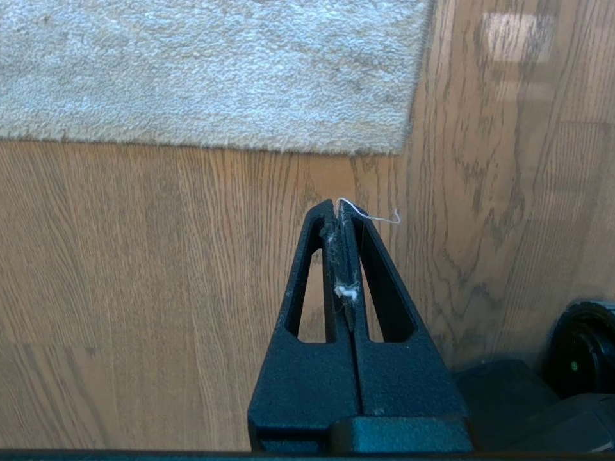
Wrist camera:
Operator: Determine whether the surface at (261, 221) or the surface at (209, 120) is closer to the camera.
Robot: The surface at (209, 120)
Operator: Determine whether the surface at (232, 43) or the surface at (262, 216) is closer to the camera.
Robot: The surface at (232, 43)
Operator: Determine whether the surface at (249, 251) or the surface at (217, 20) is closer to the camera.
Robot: The surface at (217, 20)
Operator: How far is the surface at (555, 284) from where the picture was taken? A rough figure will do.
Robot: 50 cm
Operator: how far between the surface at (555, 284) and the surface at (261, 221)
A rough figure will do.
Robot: 36 cm
